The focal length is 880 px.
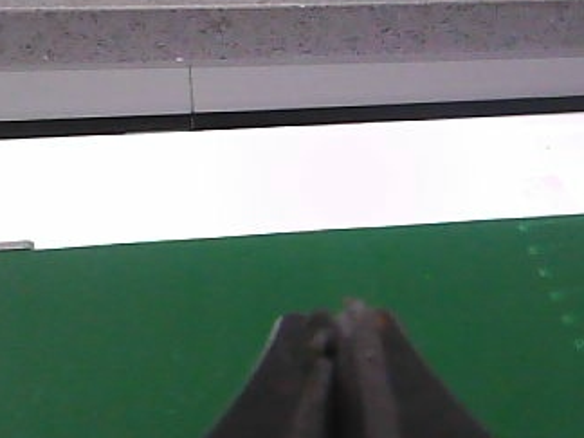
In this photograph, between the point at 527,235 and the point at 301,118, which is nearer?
the point at 527,235

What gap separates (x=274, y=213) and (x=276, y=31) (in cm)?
12.1

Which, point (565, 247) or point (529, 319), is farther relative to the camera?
point (565, 247)

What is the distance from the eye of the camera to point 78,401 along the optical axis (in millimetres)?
352

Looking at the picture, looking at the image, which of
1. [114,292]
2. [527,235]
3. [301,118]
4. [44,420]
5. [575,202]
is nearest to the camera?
[44,420]

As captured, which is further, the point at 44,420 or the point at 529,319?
the point at 529,319

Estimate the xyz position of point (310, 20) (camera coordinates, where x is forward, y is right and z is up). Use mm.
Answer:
(568, 12, 129)

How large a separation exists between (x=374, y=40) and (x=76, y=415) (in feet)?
1.094

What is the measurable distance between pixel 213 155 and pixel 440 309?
250 millimetres

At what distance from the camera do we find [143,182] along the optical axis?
22.48 inches

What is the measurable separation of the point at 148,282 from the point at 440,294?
0.131 meters

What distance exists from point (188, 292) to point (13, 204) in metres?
0.203

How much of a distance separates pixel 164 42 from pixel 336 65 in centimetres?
11.7

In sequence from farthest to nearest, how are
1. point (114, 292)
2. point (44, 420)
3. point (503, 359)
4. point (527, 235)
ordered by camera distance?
point (527, 235) → point (114, 292) → point (503, 359) → point (44, 420)

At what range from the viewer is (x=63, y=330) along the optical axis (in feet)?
1.248

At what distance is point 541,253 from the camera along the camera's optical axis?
0.419 meters

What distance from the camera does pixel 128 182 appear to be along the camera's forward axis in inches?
22.47

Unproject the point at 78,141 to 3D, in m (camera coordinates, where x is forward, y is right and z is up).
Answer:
(0.606, -0.145, 0.053)

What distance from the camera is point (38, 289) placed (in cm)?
39.9

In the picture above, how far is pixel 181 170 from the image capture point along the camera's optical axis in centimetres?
58.2

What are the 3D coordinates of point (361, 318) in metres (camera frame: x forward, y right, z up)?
(0.106, 0.008, -0.012)

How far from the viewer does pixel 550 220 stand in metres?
0.437

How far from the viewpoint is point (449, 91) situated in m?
0.624
